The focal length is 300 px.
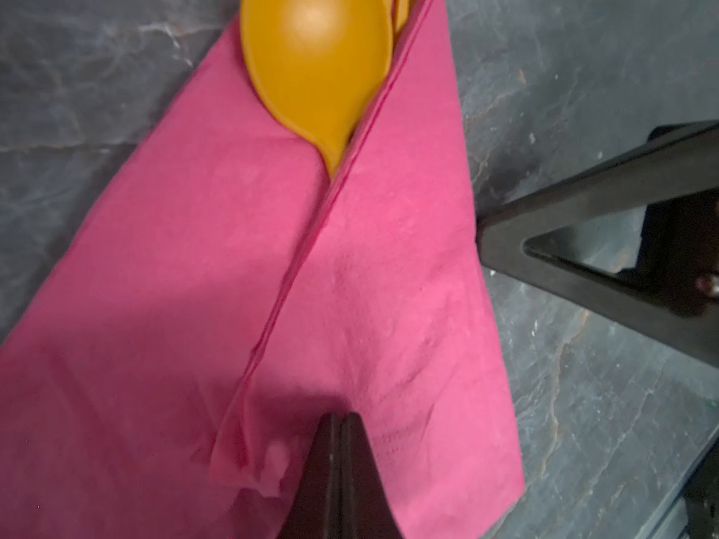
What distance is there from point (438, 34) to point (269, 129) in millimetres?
63

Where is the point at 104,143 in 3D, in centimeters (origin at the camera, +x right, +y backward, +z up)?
(-6.1, -6.8, 2.9)

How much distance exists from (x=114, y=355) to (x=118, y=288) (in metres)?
0.015

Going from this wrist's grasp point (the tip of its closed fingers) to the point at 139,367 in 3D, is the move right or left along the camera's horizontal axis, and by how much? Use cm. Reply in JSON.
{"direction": "left", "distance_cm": 4.6}

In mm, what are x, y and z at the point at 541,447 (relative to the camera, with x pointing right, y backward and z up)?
(87, -153, -80)

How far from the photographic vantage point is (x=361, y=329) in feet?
0.304

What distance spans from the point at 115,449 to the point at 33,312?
0.113 feet

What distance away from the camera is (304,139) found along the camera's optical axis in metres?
0.084

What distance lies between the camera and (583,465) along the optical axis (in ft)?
0.561

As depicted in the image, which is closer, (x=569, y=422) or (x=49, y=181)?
(x=49, y=181)

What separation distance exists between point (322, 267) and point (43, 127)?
0.072 meters

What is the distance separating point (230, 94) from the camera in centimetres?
7.5

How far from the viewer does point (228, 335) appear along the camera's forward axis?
0.078 meters

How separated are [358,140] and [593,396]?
7.10 inches

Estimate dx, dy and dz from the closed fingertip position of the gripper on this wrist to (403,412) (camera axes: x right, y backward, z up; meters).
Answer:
(0.021, -0.005, 0.005)

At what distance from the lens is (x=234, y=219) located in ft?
0.252

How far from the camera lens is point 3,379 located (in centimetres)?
5.9

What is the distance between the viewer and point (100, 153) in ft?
0.221

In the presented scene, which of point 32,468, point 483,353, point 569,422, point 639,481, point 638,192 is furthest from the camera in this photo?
point 639,481

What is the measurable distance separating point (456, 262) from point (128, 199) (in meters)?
0.096

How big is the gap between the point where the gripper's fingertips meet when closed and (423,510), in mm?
42

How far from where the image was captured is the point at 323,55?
0.257 feet

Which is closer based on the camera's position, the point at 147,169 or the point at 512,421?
the point at 147,169

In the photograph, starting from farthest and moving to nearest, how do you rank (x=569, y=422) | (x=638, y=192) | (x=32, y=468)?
(x=569, y=422) > (x=638, y=192) > (x=32, y=468)

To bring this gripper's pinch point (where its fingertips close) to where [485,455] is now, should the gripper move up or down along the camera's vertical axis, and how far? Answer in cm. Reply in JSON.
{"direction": "down", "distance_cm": 1.8}

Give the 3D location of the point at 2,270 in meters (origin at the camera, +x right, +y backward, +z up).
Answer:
(-0.079, -0.061, 0.000)

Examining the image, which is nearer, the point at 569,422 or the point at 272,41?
the point at 272,41
